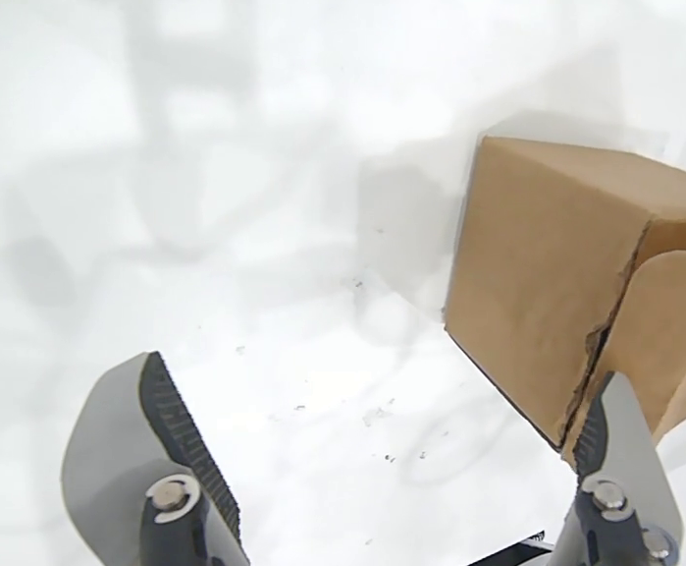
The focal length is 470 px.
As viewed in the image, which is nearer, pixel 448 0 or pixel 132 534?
pixel 132 534

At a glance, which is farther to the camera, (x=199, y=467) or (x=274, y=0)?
(x=274, y=0)

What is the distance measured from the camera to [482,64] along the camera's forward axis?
16.8cm

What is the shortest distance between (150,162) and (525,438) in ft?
0.797

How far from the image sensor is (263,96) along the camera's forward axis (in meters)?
0.157

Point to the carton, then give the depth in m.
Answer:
(554,289), 0.138 m

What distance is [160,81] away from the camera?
0.489 ft

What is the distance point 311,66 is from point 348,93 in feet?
0.044

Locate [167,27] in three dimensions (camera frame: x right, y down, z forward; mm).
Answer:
(-46, -67, 144)

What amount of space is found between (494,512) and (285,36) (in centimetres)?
30.0

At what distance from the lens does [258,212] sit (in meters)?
0.171

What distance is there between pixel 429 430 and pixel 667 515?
0.175 meters

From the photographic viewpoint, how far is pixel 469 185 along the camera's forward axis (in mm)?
186

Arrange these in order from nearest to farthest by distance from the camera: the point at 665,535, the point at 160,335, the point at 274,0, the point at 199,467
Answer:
the point at 665,535, the point at 199,467, the point at 274,0, the point at 160,335

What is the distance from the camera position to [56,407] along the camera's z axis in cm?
18.3

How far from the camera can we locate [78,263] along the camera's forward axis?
16.4cm

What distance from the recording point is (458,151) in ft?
0.589

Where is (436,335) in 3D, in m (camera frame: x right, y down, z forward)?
(0.043, 0.024, 0.215)
